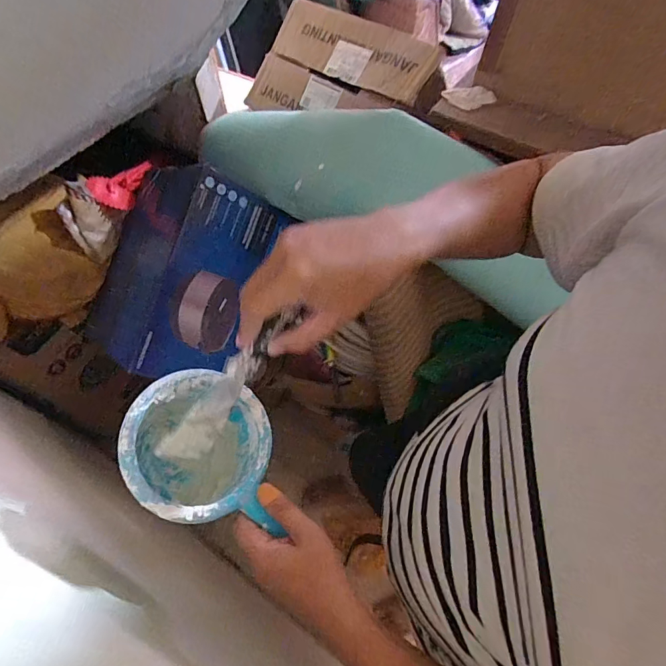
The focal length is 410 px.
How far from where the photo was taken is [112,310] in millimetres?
994

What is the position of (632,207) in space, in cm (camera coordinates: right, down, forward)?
(18.8, -7.9, 27.0)

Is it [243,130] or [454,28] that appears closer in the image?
[243,130]

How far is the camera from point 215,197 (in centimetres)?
80.0

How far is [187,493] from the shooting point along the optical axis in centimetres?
46.0

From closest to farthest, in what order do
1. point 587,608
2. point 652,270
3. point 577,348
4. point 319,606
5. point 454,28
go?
1. point 587,608
2. point 652,270
3. point 577,348
4. point 319,606
5. point 454,28

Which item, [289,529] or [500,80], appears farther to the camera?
[500,80]

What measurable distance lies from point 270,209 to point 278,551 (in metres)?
0.682

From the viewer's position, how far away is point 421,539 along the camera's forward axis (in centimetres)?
37.2

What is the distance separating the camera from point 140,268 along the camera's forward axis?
3.254ft

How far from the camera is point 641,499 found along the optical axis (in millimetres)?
213

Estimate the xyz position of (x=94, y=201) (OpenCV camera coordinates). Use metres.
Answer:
(-0.522, -0.287, 0.867)

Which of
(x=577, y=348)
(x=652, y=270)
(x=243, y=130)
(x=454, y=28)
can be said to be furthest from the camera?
(x=454, y=28)

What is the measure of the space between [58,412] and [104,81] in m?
0.796

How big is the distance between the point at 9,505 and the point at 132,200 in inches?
29.66

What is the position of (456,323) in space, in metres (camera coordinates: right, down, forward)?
(0.273, -0.020, 0.929)

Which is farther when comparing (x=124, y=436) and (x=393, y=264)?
(x=124, y=436)

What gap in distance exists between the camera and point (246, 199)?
2.727ft

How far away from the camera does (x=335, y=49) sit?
923 mm

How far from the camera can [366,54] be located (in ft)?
2.984

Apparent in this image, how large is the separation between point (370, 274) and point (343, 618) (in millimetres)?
285

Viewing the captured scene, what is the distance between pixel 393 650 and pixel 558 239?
358mm

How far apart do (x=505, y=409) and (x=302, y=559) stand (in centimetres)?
22.0
